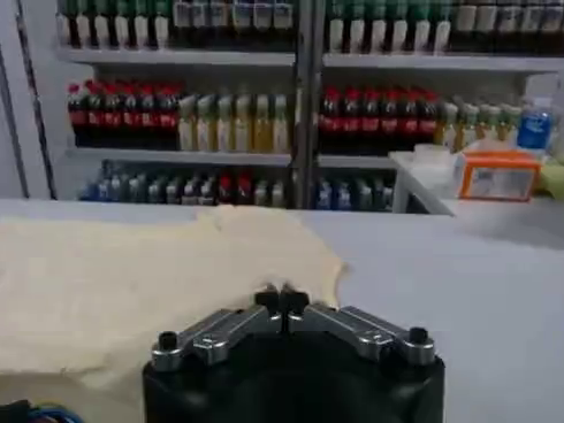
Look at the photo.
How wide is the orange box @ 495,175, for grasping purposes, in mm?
100 mm
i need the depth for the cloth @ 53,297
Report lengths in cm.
45.0 cm
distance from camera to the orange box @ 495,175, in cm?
79.5 cm
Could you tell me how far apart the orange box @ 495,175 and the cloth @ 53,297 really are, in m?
0.828 m
